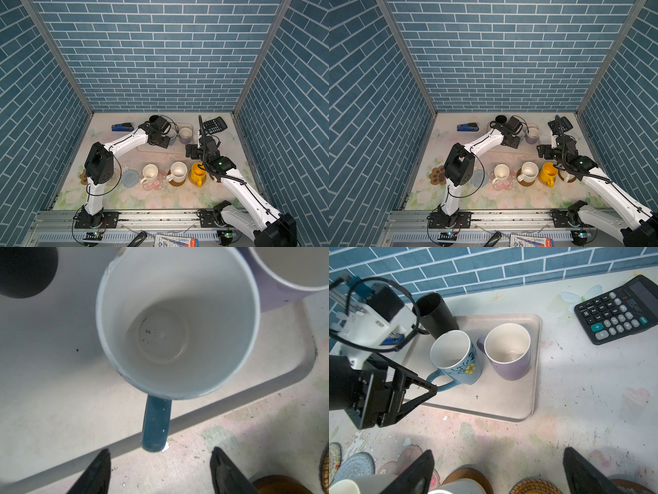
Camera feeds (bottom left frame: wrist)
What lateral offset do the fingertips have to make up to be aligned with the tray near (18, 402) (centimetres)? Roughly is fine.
Left 15 cm
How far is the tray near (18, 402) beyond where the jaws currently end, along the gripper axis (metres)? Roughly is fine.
0.08 m
